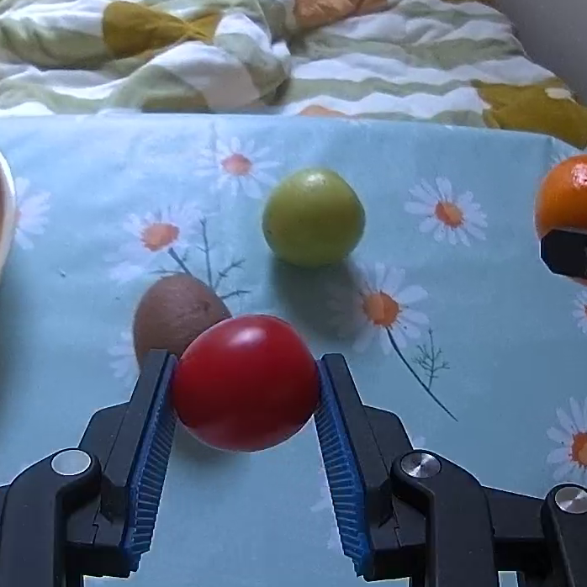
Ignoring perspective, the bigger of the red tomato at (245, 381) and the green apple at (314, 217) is the green apple.
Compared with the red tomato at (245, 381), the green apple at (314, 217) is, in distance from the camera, farther.
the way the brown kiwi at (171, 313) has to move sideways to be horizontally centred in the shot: right.
